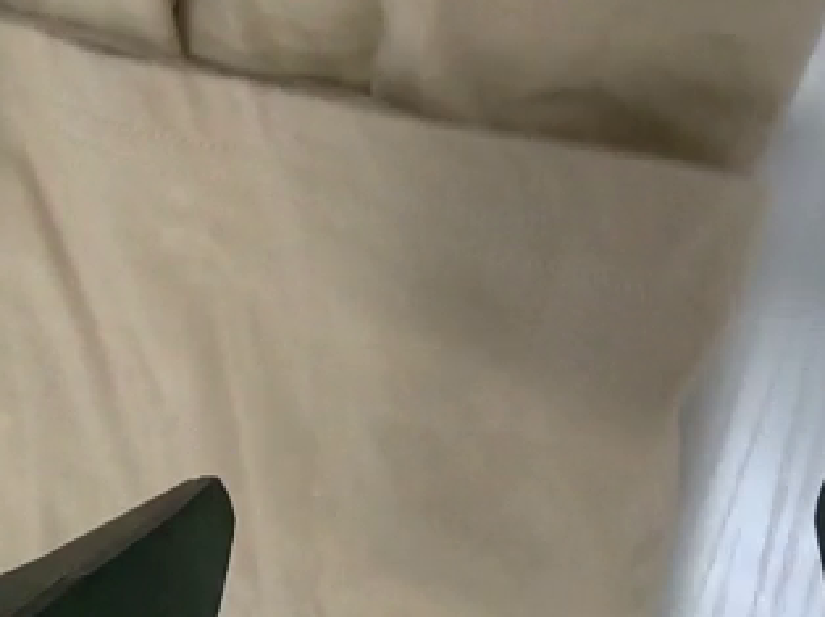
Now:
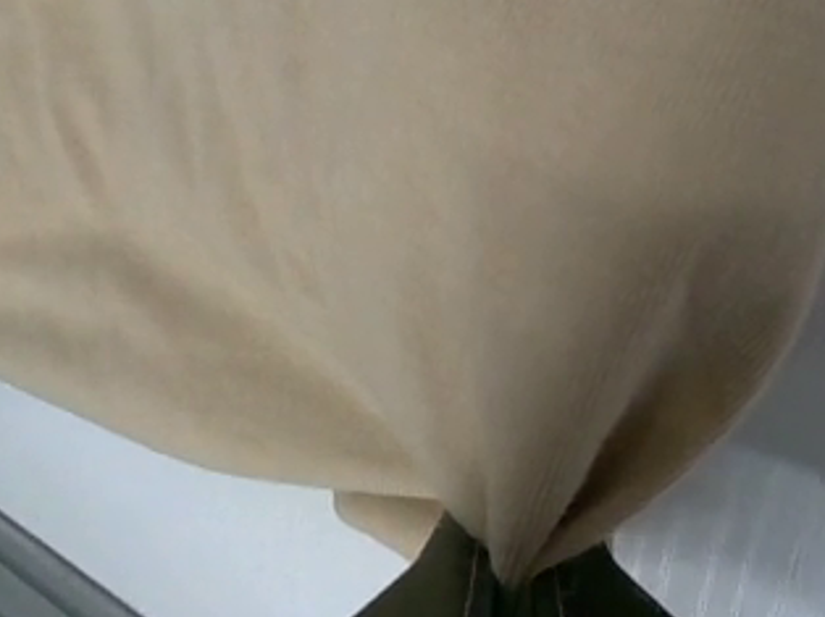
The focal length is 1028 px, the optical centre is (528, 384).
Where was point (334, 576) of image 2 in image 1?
out of view
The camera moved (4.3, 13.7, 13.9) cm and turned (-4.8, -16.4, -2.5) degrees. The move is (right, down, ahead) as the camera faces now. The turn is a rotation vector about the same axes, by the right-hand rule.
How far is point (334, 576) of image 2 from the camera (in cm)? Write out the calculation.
In image 1: out of view, so can't triangulate
Depth ≈ 21.5 cm
